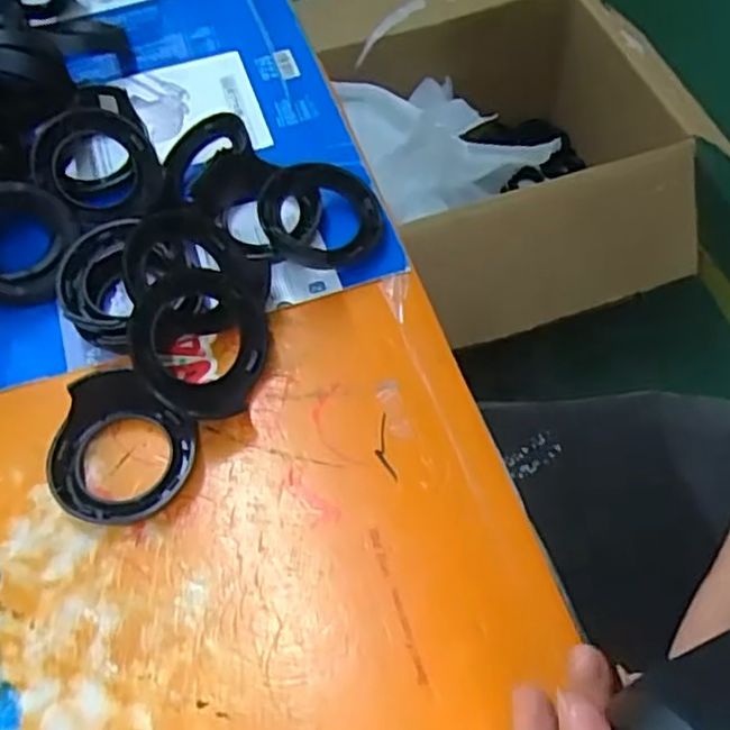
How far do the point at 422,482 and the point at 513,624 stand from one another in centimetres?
6.8

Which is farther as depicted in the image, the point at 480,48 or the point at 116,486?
the point at 480,48

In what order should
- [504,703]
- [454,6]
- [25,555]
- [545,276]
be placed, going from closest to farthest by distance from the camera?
[504,703]
[25,555]
[545,276]
[454,6]

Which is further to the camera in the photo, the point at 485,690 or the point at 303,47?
the point at 303,47

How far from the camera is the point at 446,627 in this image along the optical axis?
0.295m

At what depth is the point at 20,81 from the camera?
418 mm

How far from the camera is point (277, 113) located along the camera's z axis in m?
0.453

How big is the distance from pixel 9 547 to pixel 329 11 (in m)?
1.198

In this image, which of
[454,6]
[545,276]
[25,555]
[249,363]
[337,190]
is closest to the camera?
[25,555]

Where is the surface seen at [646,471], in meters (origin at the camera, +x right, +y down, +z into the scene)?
(0.151, 0.057, 0.413)

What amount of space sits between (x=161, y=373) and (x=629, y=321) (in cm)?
106.2

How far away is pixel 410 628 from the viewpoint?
296 mm

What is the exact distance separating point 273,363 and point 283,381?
1.1cm

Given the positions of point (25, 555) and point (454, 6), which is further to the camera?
point (454, 6)

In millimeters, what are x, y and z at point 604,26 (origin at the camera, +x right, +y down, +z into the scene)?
(371, -524, 1195)

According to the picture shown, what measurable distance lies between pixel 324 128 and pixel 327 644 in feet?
0.928

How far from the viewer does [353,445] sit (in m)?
0.339

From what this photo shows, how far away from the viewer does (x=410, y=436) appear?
13.42 inches

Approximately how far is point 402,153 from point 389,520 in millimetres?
751

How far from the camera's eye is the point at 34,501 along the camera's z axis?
332 millimetres

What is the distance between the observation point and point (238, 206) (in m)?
0.415

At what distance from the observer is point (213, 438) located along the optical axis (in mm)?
346

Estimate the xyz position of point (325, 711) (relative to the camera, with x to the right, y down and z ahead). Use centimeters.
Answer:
(-1.5, 12.7, 28.3)
